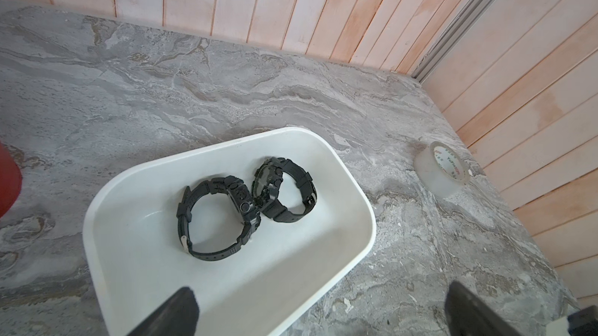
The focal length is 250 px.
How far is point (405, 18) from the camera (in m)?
0.605
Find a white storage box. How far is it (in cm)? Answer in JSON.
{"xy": [255, 290], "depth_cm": 24.8}
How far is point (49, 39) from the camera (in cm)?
30.2
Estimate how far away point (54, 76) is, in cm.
28.1
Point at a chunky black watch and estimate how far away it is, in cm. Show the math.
Location: (228, 185)
Edges: (203, 181), (230, 255)
Apparent size = √((230 - 203)² + (255 - 181)²) = 79 px
Actual size ≈ 7.4 cm
Distance from the camera = focal length × actual size / apparent size = 250 × 7.4 / 79 = 23.4 cm
